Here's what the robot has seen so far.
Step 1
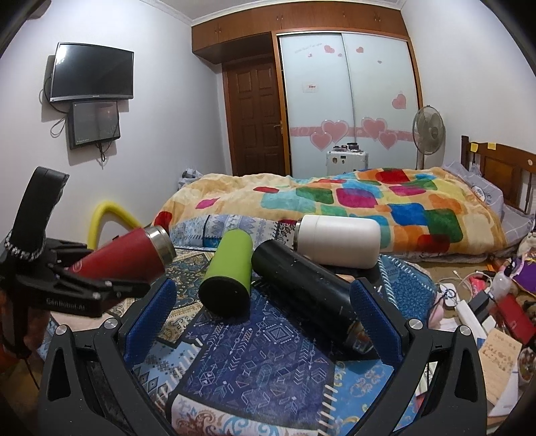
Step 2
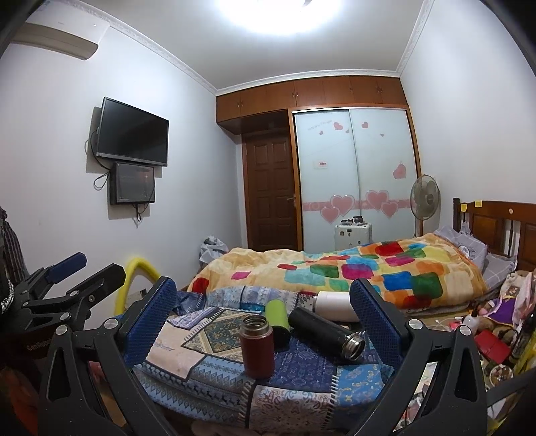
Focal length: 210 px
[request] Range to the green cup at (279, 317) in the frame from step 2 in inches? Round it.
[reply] Close to 18 inches.
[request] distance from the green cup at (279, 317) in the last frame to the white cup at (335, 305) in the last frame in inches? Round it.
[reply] Around 6 inches, point to point.
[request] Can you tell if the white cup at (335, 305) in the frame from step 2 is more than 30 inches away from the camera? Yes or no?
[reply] no
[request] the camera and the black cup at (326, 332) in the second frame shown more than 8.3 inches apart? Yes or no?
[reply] yes
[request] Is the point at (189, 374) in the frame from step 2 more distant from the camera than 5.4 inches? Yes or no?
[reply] yes
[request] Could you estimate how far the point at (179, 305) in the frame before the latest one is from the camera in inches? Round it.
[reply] Close to 11 inches.
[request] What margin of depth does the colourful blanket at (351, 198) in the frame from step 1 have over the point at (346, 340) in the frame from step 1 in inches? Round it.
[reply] Something like 22 inches.
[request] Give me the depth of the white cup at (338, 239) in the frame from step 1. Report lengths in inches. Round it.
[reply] The camera is 12 inches from the white cup at (338, 239) in the frame from step 1.
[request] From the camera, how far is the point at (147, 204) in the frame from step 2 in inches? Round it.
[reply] Roughly 59 inches from the viewpoint.
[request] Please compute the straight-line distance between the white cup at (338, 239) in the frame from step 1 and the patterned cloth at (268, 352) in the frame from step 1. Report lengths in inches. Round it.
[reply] My estimate is 7 inches.
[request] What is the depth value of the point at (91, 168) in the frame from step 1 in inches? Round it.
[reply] The camera is 38 inches from the point at (91, 168) in the frame from step 1.
